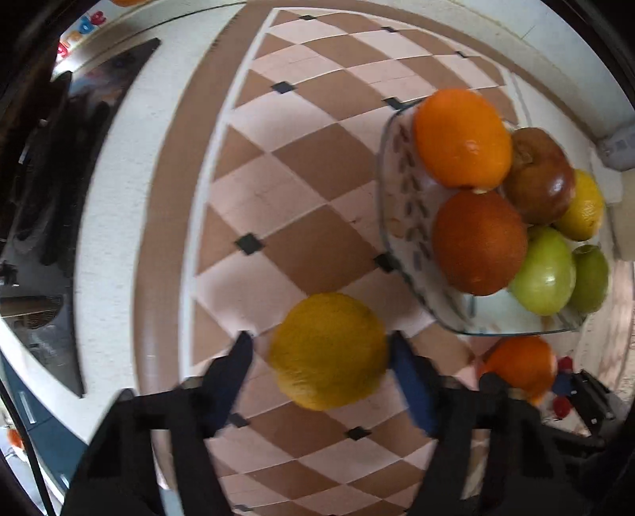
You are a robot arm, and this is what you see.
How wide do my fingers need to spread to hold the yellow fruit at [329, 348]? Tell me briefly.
A gripper closing on the yellow fruit at [329, 348] needs an opening of about 0.051 m.
